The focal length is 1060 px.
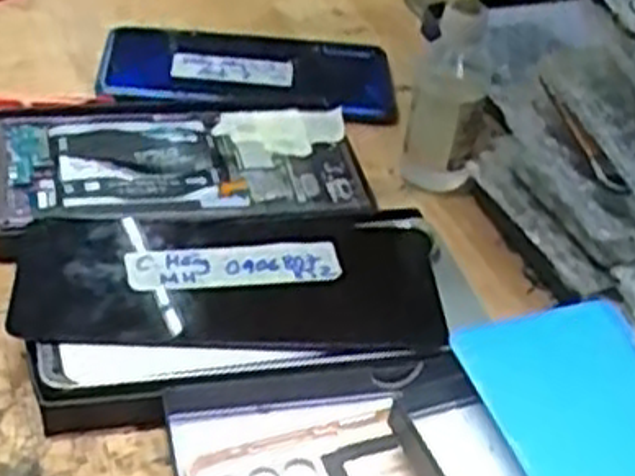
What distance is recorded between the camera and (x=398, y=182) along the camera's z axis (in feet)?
1.66

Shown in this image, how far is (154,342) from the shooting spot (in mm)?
386

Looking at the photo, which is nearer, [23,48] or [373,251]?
[373,251]

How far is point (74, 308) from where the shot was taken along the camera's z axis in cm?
39.5

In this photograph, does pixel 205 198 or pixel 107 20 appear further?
pixel 107 20

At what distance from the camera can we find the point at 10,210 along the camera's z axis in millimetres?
442

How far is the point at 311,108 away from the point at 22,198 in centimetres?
14.4

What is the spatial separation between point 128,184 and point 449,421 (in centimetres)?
17.6

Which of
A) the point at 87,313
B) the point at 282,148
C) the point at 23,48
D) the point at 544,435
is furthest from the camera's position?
the point at 23,48

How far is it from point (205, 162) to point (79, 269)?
0.09 meters

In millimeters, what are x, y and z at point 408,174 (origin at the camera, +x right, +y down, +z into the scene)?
(43, -30, 504)

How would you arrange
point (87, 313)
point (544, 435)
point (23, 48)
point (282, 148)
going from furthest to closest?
point (23, 48), point (282, 148), point (87, 313), point (544, 435)

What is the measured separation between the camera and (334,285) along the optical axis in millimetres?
419

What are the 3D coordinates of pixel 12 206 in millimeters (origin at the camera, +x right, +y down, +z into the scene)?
(-128, -13, 443)

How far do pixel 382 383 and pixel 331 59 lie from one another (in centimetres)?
22.7

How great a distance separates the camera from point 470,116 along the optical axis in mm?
473

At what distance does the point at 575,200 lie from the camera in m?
0.40

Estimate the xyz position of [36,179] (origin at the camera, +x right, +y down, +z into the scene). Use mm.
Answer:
(-121, -25, 455)

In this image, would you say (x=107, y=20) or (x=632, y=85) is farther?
(x=107, y=20)

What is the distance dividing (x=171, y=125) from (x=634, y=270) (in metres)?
0.21

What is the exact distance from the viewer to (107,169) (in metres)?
0.46

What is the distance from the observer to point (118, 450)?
0.37 meters

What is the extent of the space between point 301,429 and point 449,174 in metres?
0.17
